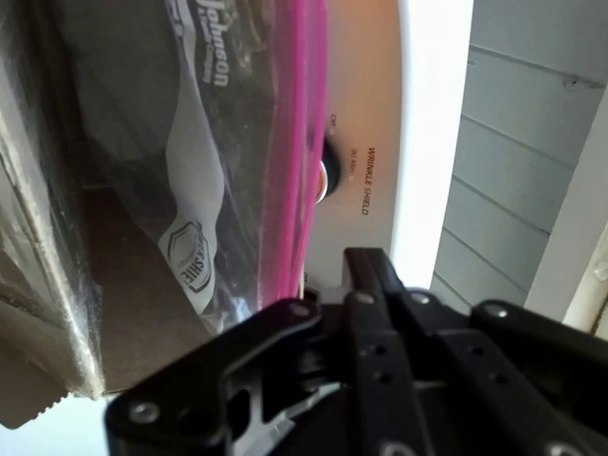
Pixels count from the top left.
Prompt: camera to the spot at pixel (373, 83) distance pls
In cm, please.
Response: Approximately 27.2 centimeters.

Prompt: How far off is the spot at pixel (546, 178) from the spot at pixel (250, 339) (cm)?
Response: About 49.2 centimeters.

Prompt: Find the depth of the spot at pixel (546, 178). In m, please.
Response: Its depth is about 0.510 meters.

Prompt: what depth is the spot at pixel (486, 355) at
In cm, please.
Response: Depth: 9.7 centimeters.

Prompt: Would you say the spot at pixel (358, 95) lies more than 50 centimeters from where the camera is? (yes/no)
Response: No

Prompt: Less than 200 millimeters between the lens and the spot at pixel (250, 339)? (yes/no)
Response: Yes

